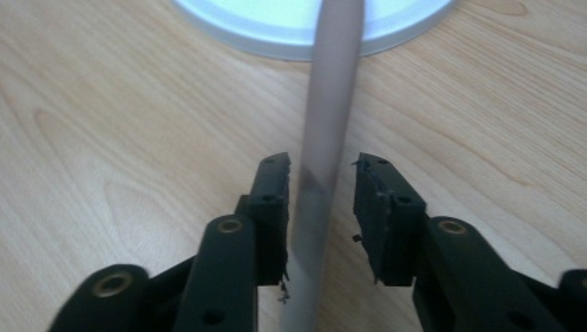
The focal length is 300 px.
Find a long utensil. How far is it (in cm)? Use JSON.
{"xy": [331, 125], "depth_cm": 12.6}
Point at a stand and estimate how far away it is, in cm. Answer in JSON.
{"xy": [277, 26], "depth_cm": 15.7}
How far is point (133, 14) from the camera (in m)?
0.175
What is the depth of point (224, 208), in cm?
13.7
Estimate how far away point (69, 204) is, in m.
0.138
